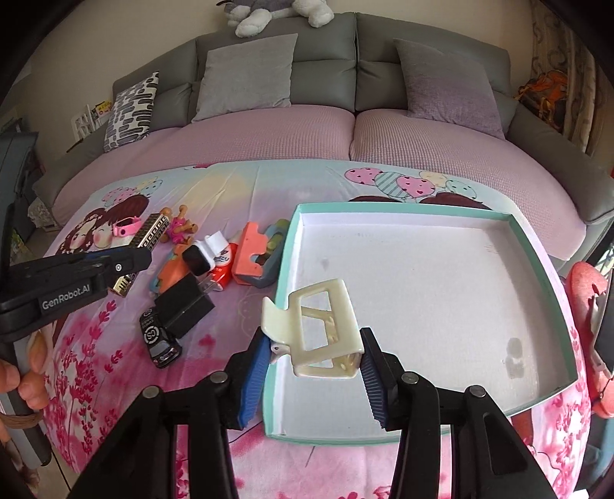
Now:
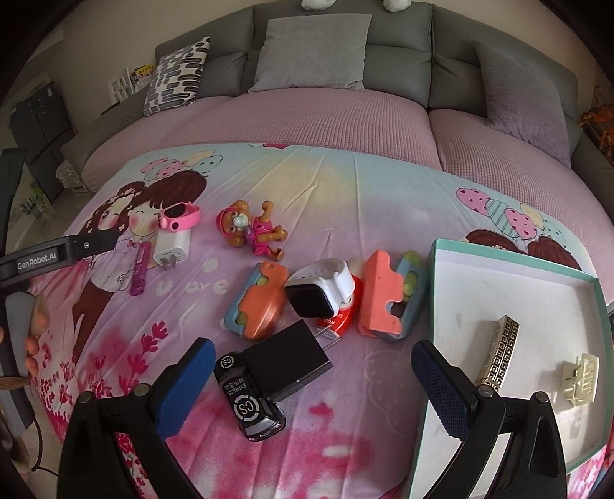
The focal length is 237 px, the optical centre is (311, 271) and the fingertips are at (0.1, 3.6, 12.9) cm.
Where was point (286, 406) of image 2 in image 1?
[184, 342]
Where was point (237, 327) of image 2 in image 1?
[156, 289]
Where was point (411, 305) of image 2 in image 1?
[273, 256]
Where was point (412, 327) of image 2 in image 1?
[277, 273]
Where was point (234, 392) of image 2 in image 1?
[146, 325]
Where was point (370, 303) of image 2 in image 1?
[238, 257]
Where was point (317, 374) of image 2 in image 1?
[200, 310]
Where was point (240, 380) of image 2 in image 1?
[150, 318]
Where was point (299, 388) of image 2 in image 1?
[189, 322]
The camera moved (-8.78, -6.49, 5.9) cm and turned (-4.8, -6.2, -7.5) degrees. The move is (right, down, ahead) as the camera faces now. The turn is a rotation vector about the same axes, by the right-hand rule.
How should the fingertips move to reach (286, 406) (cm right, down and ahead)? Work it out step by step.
Same point in image 1: (184, 342)
Lens distortion: too large to triangulate
Depth ≈ 15.3 cm
Right of the camera ≈ -1.8 cm
Down from the camera ≈ 10.0 cm
From the fingertips = (right, down, depth) - fingertips = (-1.8, 10.0, 15.3) - (0.1, 3.6, 12.9) = (-1.9, 6.4, 2.4) cm
Between the fingers? no
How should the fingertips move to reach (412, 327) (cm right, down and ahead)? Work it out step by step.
Same point in image 1: (277, 273)
Lens distortion: too large to triangulate
Depth ≈ 17.1 cm
Right of the camera ≈ 8.0 cm
Down from the camera ≈ 4.5 cm
From the fingertips = (right, down, depth) - fingertips = (8.0, 4.5, 17.1) - (0.1, 3.6, 12.9) = (7.9, 0.9, 4.2) cm
Between the fingers? no
